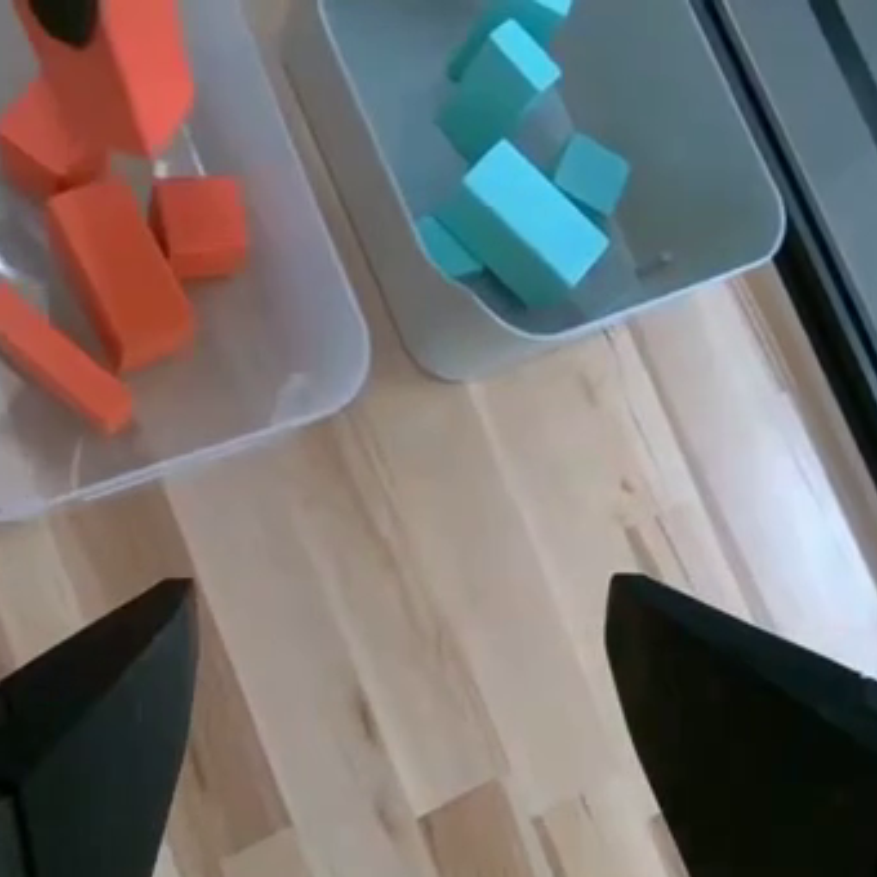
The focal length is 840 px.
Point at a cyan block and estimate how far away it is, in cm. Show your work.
Position in the image: (509, 217)
Edges: (468, 174), (576, 282)
Size in pixels = √((576 - 468)² + (282 - 174)²) = 153 px
Physical size ≈ 6.0 cm
Depth = focal length × physical size / size in pixels = 840 × 6.0 / 153 = 32.9 cm
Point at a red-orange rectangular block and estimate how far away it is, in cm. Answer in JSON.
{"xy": [45, 357], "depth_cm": 28.6}
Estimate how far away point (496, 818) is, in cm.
33.0
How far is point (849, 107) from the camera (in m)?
1.66
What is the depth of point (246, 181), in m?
0.32
